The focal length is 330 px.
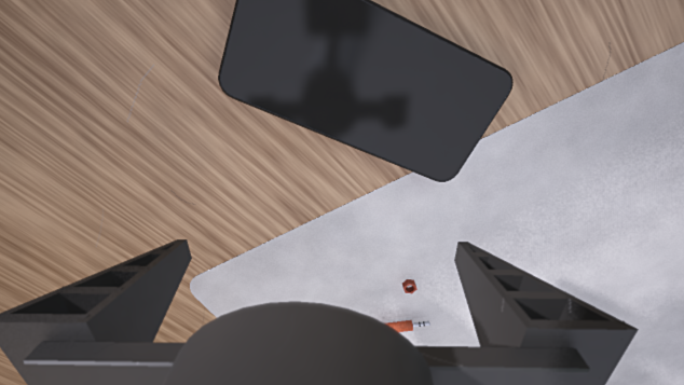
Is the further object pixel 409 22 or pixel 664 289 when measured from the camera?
pixel 664 289

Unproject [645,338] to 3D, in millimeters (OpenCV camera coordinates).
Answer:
(264, 127, 284)

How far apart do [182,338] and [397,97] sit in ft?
0.853

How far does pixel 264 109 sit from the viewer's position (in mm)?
180

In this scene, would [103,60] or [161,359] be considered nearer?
[161,359]

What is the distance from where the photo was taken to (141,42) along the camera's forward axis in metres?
0.171

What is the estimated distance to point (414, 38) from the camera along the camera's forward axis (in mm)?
164

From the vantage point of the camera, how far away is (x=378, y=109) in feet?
0.591

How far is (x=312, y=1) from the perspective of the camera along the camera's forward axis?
15.6 cm

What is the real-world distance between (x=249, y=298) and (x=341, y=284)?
0.073m

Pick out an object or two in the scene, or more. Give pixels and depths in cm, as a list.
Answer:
- phone (364,79): 17.3 cm
- nut (407,288): 25.1 cm
- plug (406,325): 26.3 cm

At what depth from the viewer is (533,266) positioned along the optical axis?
245 mm

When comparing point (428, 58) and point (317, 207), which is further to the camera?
point (317, 207)

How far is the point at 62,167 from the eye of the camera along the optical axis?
8.01 inches

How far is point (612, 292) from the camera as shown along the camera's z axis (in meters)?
0.258

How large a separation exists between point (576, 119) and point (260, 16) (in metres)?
0.186

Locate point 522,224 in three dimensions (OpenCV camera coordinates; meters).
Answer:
(0.126, 0.023, 0.227)

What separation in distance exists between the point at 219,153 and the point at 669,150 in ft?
0.913
